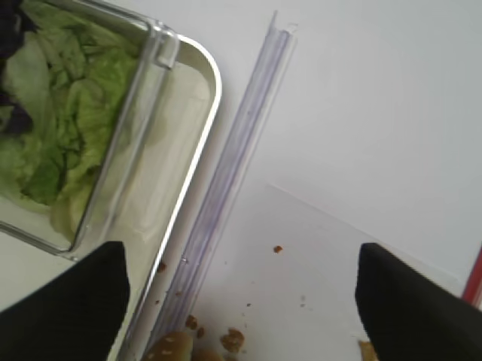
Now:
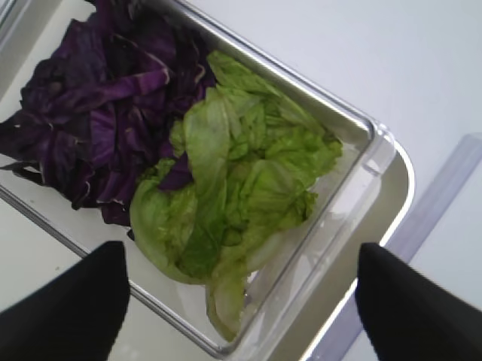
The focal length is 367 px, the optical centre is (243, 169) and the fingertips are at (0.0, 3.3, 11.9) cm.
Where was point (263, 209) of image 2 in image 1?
[90, 127]
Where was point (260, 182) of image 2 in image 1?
[81, 102]
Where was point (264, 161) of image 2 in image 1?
[78, 82]
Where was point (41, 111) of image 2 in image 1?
out of view
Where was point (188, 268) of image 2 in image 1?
[35, 193]
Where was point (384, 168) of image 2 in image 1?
[171, 60]
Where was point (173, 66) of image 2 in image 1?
out of view
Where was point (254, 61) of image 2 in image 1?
out of view
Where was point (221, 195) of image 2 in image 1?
[51, 123]
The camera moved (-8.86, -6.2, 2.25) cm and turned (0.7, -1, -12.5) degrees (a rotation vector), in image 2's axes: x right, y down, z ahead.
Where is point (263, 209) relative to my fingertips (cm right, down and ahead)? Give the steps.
In image 1: (90, 127)
Lens distortion: small
Corrected for the turn = (90, 127) rotated by (-0.7, 1, 12.5) degrees = (110, 101)
Shift in x = 110 − 263 = -153 px
Pixels from centre = 110 − 243 = -133 px
Depth = (focal length × move right − pixels from centre × move ahead) ÷ shift = (367 × (-8.86) − (-133) × 2.25) ÷ (-153) = (-3251.62 − (-299.25)) ÷ (-153) = -2952.37 ÷ (-153) = 19.3 cm
Right of the camera = (x − centre x) × depth ÷ focal length = (263 − 243) × 19.3 ÷ 367 = 1.1 cm
Down from the camera = (y − centre y) × depth ÷ focal length = (209 − 169) × 19.3 ÷ 367 = 2.1 cm
From the fingertips = (right, down, depth) − fingertips = (1.1, 2.1, 19.3) − (0.0, 3.3, 11.9) = (1.1, -1.2, 7.4) cm
If I closed now, would that point be between the fingertips? no
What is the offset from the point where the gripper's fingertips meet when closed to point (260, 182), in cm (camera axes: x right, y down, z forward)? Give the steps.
In image 1: (81, 102)
Lens distortion: small
Corrected for the turn = (81, 102) rotated by (-0.7, 1, 12.5) degrees = (107, 75)
Shift in x = 107 − 260 = -153 px
Pixels from centre = 107 − 243 = -136 px
Depth = (focal length × move right − pixels from centre × move ahead) ÷ shift = (367 × (-8.86) − (-136) × 2.25) ÷ (-153) = (-3251.62 − (-306)) ÷ (-153) = -2945.62 ÷ (-153) = 19.3 cm
Right of the camera = (x − centre x) × depth ÷ focal length = (260 − 243) × 19.3 ÷ 367 = 0.9 cm
Down from the camera = (y − centre y) × depth ÷ focal length = (182 − 169) × 19.3 ÷ 367 = 0.7 cm
From the fingertips = (right, down, depth) − fingertips = (0.9, 0.7, 19.3) − (0.0, 3.3, 11.9) = (0.9, -2.6, 7.4) cm
If I closed now, would that point be between the fingertips? no
